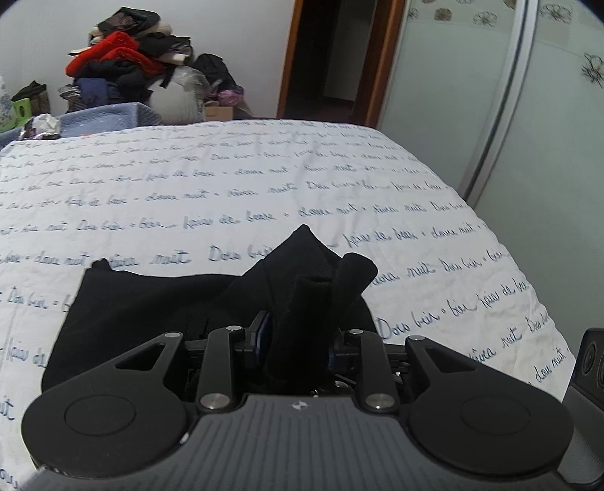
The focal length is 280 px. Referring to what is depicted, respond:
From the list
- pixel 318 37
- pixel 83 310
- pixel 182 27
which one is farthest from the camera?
pixel 318 37

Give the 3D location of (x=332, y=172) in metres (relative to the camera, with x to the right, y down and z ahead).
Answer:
(0.060, -0.145, 0.490)

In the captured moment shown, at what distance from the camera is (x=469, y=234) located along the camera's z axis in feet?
1.30

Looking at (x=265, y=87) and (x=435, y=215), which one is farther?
(x=265, y=87)

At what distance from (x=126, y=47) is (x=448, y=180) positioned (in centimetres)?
192.3

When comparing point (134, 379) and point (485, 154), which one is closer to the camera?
point (134, 379)

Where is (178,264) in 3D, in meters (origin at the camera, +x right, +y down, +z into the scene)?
(-0.133, 0.012, 0.290)

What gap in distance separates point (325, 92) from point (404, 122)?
9.557ft

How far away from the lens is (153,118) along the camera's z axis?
0.87 metres

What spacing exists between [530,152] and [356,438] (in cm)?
89.1

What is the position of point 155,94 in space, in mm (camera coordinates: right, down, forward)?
(-955, -1058, 1467)

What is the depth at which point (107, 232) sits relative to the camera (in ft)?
1.01

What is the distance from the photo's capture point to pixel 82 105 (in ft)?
3.70

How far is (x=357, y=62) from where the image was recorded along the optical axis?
3.05 meters

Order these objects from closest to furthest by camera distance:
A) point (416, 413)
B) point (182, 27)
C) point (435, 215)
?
point (416, 413), point (435, 215), point (182, 27)

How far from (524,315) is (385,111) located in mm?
1348

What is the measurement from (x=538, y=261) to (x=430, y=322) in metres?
0.61

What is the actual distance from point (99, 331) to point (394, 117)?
1456mm

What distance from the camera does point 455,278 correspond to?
32.9 centimetres

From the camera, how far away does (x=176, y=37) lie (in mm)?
1477

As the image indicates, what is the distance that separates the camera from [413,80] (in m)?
1.05

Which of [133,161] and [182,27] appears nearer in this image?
[133,161]

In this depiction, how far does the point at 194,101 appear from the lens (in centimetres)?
164.3
